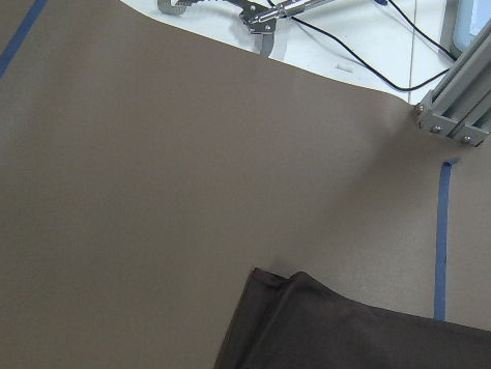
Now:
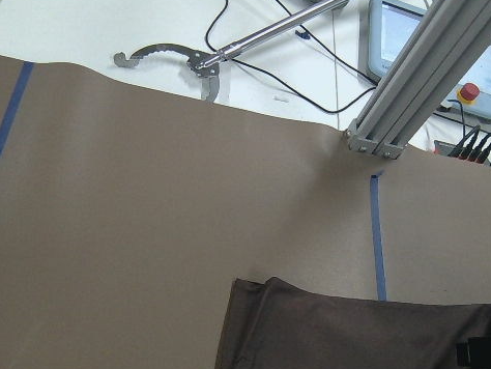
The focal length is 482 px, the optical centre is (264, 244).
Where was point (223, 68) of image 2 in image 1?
[280, 26]
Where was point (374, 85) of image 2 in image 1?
[456, 60]
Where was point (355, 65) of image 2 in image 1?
[437, 40]
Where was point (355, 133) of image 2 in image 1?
[430, 107]
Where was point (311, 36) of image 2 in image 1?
[389, 2]
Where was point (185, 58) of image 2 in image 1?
[239, 10]
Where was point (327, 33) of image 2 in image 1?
[409, 1]
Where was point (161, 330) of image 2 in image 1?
[150, 319]
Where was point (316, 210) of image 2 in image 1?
[368, 197]
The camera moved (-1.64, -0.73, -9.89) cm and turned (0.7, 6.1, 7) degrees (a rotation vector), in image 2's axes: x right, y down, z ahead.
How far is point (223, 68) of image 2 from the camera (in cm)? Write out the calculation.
In image 1: (280, 26)
Lens distortion: small
With the camera's turn undone = (280, 26) rotated by (-0.7, -6.1, -7) degrees = (202, 35)
Shift in y = 35 - 68 = -33 px
Pixels from centre = 35 - 244 = -209 px
Depth = (focal length * move down - pixels from centre * move ahead) / shift = (482 * (-0.73) - (-209) * (-9.89)) / (-33) = (-351.86 - 2067.01) / (-33) = -2418.87 / (-33) = 73.3 cm
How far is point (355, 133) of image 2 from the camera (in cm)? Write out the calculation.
In image 1: (430, 107)
Lens distortion: small
With the camera's turn undone = (430, 107) rotated by (-0.7, -6.1, -7) degrees = (357, 102)
Shift in y = 102 - 133 = -31 px
Pixels from centre = 102 - 244 = -142 px
Depth = (focal length * move down - pixels from centre * move ahead) / shift = (482 * (-0.73) - (-142) * (-9.89)) / (-31) = (-351.86 - 1404.38) / (-31) = -1756.24 / (-31) = 56.7 cm
